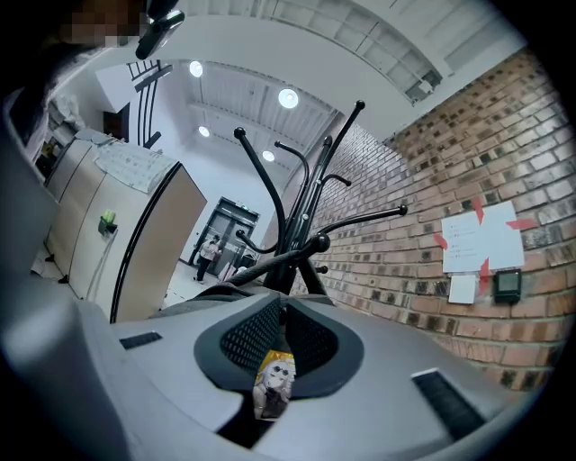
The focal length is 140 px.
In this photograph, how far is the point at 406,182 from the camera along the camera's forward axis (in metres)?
0.589

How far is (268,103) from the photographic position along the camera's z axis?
11.067 ft

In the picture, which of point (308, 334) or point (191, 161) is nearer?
point (308, 334)

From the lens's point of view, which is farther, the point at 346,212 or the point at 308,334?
the point at 346,212

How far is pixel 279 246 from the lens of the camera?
24.9 centimetres

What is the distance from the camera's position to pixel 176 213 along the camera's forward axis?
47.71 inches

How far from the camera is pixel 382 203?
0.717 meters

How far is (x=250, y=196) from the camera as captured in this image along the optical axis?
5308 mm

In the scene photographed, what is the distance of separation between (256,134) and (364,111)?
197.49 inches

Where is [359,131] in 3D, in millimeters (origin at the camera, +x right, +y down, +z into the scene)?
(909, -1196, 1350)

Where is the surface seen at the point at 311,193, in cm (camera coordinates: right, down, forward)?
(5.7, -7.9, 29.2)

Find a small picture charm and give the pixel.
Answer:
(274,383)

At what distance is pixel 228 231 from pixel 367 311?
512.5 centimetres

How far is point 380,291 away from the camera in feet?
1.707

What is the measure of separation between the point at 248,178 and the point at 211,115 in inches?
120.17

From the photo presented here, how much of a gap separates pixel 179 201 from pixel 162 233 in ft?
1.222

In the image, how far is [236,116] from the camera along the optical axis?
4007 mm

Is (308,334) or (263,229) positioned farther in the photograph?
(263,229)
